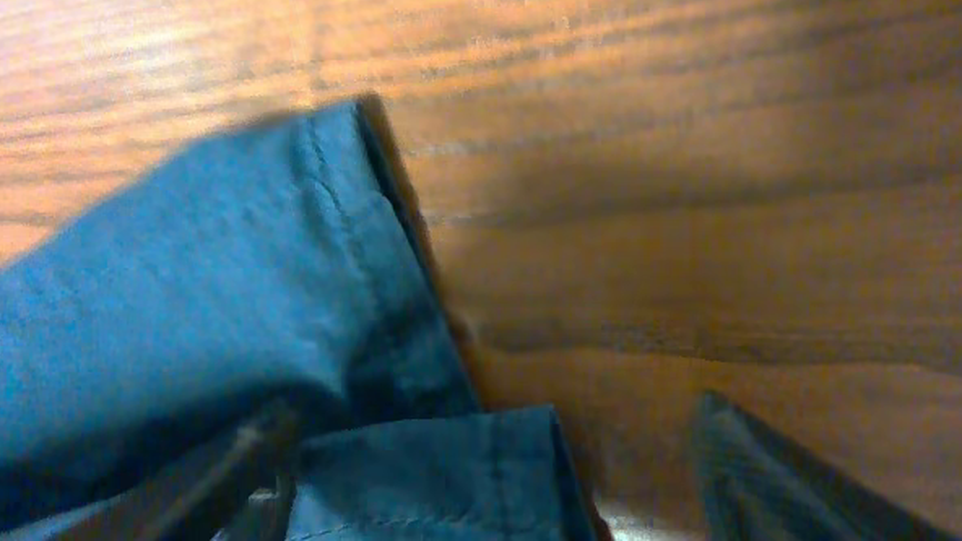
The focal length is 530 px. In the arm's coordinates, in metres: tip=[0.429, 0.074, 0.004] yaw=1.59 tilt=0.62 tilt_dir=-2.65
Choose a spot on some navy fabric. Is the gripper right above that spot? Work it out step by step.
Navy fabric: pixel (228, 294)
Spot straight below the gripper: (512, 423)
Gap right in the picture ≈ -0.075 m
Gap up in the picture ≈ 0.026 m
Picture right, in the arm's axes = (cos(yaw), sin(yaw)) = (cos(1.59), sin(1.59)) = (-0.019, 1.000)
Picture up, in the arm's axes = (-sin(yaw), cos(yaw)) = (-1.000, -0.019)
Move = gap right * picture right + gap up * picture up = -0.075 * (-0.019, 1.000) + 0.026 * (-1.000, -0.019) = (-0.025, -0.075) m
New position = tip + move = (0.429, 0.074) + (-0.025, -0.075) = (0.404, -0.001) m
Length of the move = sqrt((-0.025)^2 + (-0.075)^2) = 0.079 m
Lined up (within 0.02 m)? 0.079 >= 0.02, so no
